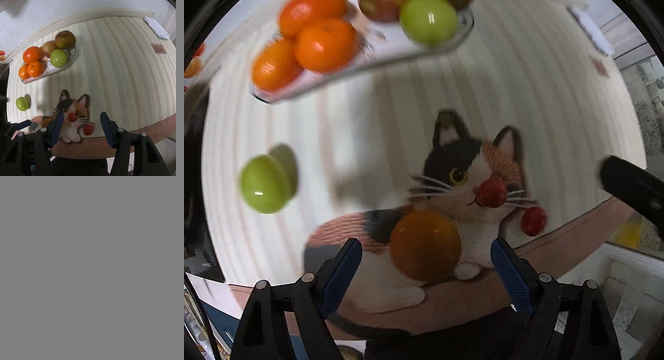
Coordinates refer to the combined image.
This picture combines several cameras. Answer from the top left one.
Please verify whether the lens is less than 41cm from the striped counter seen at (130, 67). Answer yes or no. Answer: yes
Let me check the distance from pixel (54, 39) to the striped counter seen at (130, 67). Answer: Best guess: 34.0cm.
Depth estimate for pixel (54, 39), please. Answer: Around 32.1cm.
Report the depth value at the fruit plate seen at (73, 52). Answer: Approximately 24.5cm.
